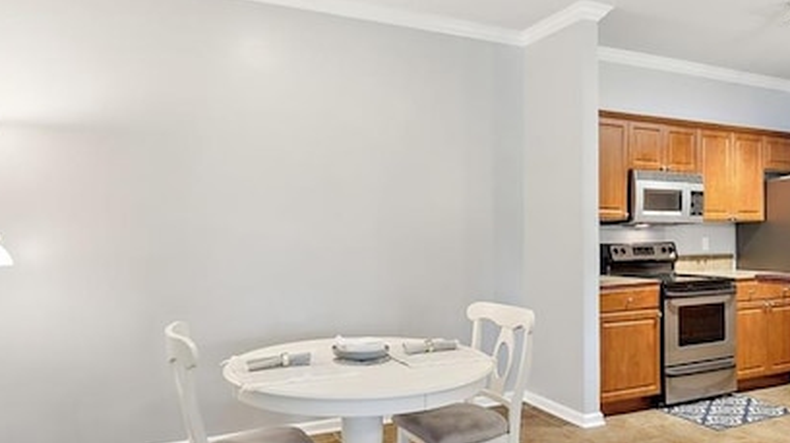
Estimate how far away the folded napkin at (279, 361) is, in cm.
238.9
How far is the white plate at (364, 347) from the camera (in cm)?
253.9
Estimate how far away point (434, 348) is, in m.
2.68
